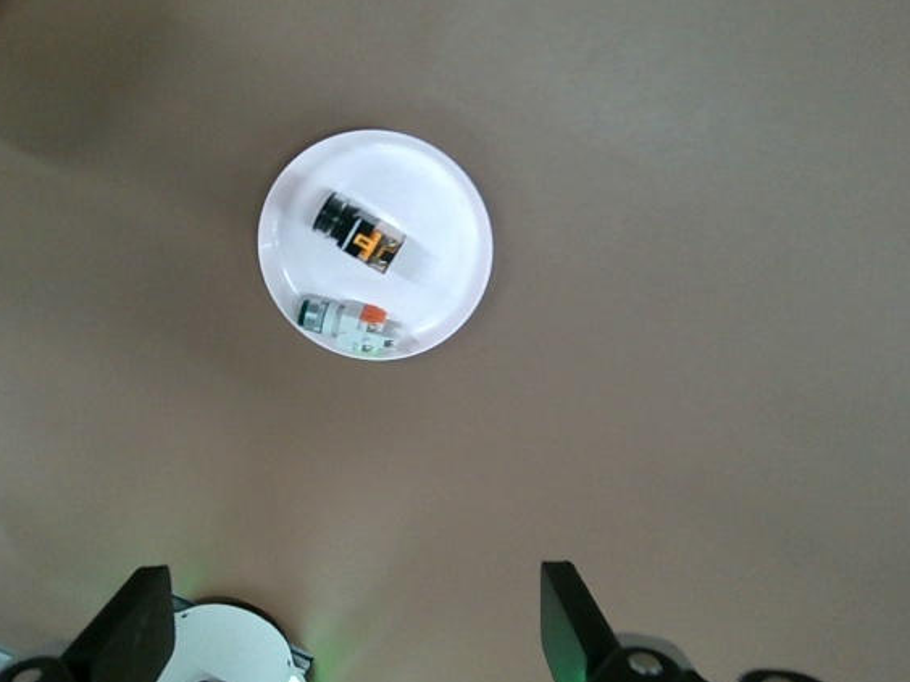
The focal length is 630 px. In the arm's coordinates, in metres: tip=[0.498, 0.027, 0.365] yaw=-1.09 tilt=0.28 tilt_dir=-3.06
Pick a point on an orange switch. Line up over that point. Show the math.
Orange switch: at (362, 239)
Where the gripper would land: (429, 256)
Gap right in the image: about -0.049 m
Gap up in the image: about 0.019 m
Image right, in the arm's axes = (cos(yaw), sin(yaw)) = (cos(-1.09), sin(-1.09)) = (0.462, -0.887)
Image up, in the arm's axes = (-sin(yaw), cos(yaw)) = (0.887, 0.462)
Move = gap right * image right + gap up * image up = -0.049 * (0.462, -0.887) + 0.019 * (0.887, 0.462) = (-0.006, 0.052) m
New position = tip + move = (0.498, 0.027) + (-0.006, 0.052) = (0.492, 0.079) m
Length of the move = sqrt((-0.006)^2 + 0.052^2) = 0.052 m
Lined up to begin with (within 0.02 m)? 0.052 >= 0.02, so no
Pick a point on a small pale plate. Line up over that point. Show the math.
Small pale plate: at (455, 184)
Where the gripper would land: (429, 256)
Gap right in the image: about 0.019 m
Gap up in the image: about 0.056 m
Image right, in the arm's axes = (cos(yaw), sin(yaw)) = (cos(-1.09), sin(-1.09)) = (0.462, -0.887)
Image up, in the arm's axes = (-sin(yaw), cos(yaw)) = (0.887, 0.462)
Move = gap right * image right + gap up * image up = 0.019 * (0.462, -0.887) + 0.056 * (0.887, 0.462) = (0.058, 0.009) m
New position = tip + move = (0.498, 0.027) + (0.058, 0.009) = (0.556, 0.036) m
Length of the move = sqrt(0.058^2 + 0.009^2) = 0.059 m
Lined up to begin with (within 0.02 m)? 0.059 >= 0.02, so no
